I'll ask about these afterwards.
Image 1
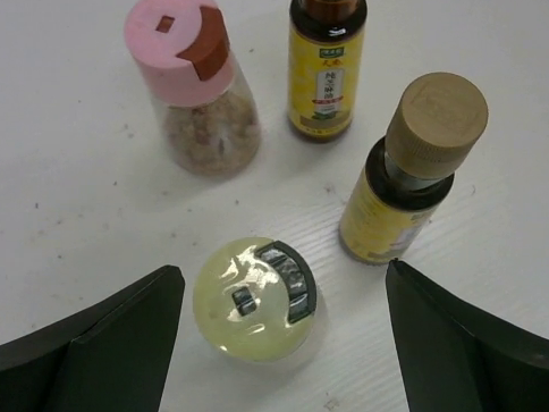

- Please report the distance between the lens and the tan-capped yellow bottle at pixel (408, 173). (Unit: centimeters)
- 15.4 cm.
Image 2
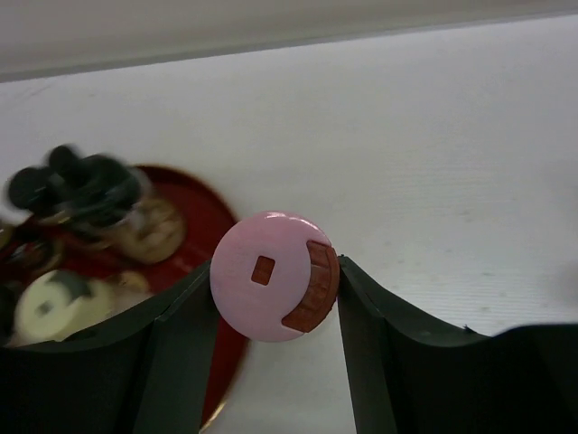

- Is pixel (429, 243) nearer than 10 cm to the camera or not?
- No.
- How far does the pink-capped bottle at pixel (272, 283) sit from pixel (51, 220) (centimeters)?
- 28.0 cm.
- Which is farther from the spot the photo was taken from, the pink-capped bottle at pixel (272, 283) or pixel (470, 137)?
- Pixel (470, 137).
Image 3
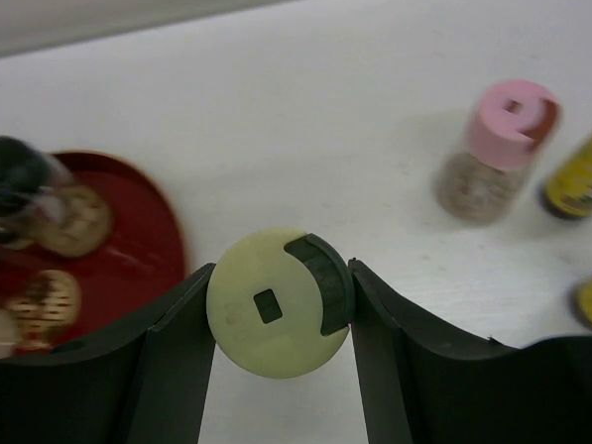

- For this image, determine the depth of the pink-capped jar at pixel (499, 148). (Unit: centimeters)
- 23.8 cm.
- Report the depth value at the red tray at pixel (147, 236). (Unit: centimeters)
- 35.7 cm.
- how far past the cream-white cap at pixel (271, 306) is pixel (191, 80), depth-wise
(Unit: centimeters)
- 31.0 cm.
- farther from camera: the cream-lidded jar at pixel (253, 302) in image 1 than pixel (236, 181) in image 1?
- No.
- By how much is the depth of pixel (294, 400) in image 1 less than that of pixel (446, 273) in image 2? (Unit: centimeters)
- 5.6 cm.
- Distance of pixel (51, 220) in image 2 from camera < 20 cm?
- No.
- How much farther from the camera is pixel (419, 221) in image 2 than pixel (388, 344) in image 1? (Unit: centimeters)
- 7.2 cm.
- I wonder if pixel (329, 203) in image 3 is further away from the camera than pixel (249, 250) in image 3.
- Yes.
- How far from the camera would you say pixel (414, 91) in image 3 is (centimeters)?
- 37.9 cm.
